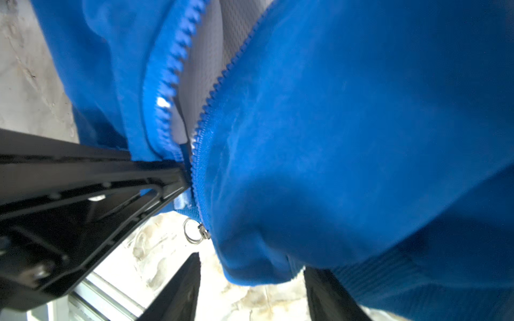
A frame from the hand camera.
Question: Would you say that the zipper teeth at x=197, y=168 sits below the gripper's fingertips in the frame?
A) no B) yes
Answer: A

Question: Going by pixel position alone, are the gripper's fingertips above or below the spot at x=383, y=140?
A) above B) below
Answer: B

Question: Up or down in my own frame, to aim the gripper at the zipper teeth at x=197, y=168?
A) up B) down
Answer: A

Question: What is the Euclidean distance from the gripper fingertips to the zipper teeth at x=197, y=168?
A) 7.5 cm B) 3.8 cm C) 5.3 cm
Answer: C

